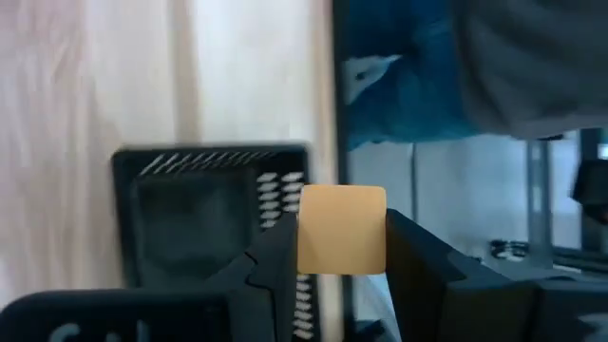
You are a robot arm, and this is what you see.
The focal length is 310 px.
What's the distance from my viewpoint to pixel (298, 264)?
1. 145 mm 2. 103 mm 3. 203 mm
2
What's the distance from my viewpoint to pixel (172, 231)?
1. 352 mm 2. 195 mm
2
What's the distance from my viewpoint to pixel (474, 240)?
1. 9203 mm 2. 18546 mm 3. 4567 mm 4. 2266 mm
4
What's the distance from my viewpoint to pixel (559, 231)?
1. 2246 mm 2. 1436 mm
1
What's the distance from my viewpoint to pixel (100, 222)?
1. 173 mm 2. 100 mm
1
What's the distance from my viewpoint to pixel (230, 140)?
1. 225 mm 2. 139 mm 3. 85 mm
1
